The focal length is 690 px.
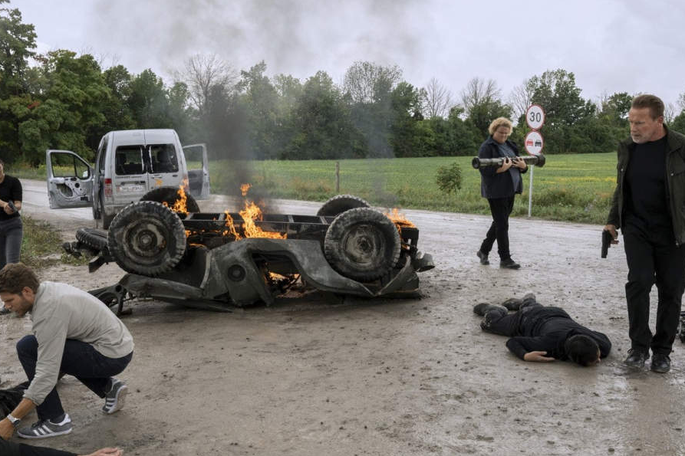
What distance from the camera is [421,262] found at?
780 centimetres

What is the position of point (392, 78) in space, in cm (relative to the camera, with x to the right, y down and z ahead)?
(85, -255, 1174)

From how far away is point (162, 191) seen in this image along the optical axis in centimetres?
893

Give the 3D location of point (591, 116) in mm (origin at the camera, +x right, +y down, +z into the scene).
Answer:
(28826, -12968, 80572)

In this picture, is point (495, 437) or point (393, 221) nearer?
point (495, 437)

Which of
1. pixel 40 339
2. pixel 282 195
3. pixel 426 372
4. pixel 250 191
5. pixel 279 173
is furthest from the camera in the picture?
pixel 282 195

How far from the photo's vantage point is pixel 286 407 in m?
4.73

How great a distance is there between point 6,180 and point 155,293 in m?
2.51

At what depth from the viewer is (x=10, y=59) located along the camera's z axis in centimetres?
4684

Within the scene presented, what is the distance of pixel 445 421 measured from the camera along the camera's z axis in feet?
14.6

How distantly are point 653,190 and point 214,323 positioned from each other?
4.29 m

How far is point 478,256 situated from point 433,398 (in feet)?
19.3

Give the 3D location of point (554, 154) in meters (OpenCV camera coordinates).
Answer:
(22.34, -7.78, 73.44)

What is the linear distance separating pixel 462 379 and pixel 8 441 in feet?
10.2

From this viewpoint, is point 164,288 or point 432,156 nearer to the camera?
point 164,288

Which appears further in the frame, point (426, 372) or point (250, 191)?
point (250, 191)

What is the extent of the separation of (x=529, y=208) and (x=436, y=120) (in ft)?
14.2

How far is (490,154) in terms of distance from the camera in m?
9.72

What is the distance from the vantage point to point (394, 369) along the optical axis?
5513 millimetres

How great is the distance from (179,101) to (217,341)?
7.74m

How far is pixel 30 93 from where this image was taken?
46.7 meters

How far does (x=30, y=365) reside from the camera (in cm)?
438

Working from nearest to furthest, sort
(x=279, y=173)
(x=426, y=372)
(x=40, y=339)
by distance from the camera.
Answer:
1. (x=40, y=339)
2. (x=426, y=372)
3. (x=279, y=173)
